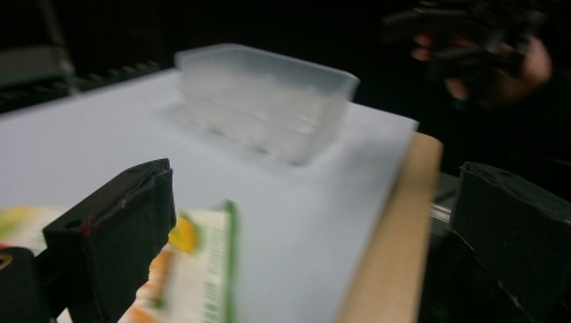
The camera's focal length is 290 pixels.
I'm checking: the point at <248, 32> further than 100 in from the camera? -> nope
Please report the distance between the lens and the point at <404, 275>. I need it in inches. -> 10.8 in or so.
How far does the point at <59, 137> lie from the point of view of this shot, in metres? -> It's roughly 0.377 m from the lens.
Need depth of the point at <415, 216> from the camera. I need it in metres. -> 0.345 m.
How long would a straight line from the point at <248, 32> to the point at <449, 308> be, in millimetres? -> I'd say 1274 mm.
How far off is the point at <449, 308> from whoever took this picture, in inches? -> I'd say 10.2 in.
